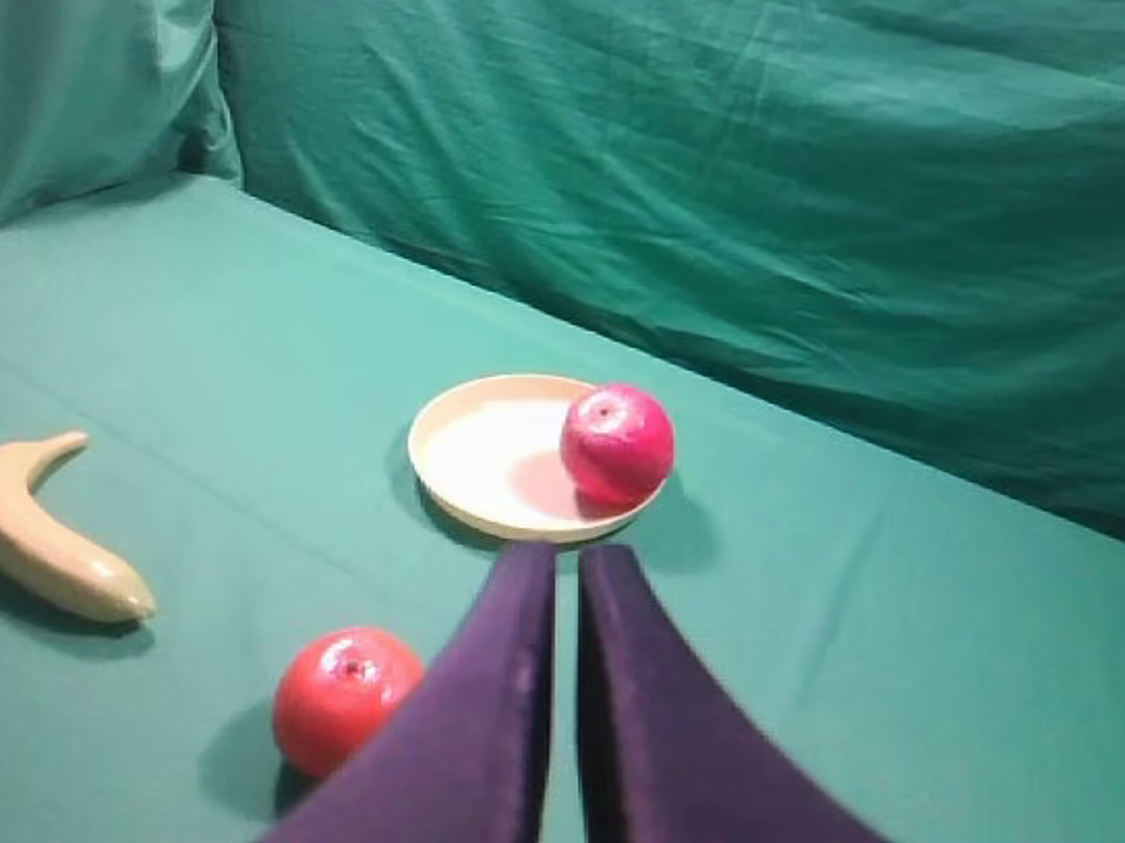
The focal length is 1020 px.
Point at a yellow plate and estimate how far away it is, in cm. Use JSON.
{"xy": [475, 462], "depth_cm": 72.9}
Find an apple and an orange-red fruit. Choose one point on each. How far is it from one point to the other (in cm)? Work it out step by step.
Apple: at (618, 442), depth ≈ 66.1 cm
Orange-red fruit: at (344, 699), depth ≈ 48.4 cm
Offset across the image ≈ 17.2 cm
Depth offset = 66.1 - 48.4 = 17.7 cm
Straight-line distance = sqrt(offset across the image^2 + depth offset^2) = sqrt(17.2^2 + 17.7^2) = 24.7 cm
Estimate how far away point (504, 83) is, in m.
0.92
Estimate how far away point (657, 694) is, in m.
0.08
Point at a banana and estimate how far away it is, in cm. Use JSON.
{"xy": [46, 535], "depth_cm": 58.7}
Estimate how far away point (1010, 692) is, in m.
0.59
